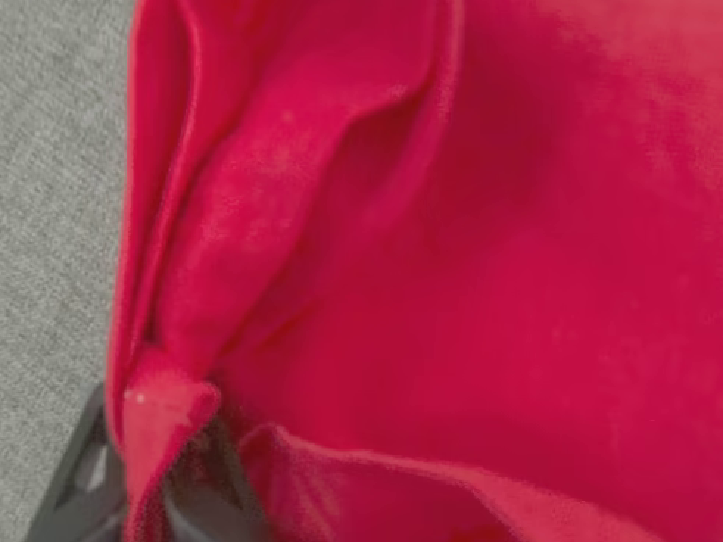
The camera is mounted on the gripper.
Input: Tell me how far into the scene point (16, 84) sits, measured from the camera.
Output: Roughly 125 mm
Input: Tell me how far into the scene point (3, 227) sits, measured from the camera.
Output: Roughly 125 mm
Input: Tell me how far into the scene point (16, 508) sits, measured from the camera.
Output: Roughly 127 mm
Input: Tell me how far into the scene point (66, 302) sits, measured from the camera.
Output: Roughly 124 mm
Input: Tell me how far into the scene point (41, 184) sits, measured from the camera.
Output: Roughly 125 mm
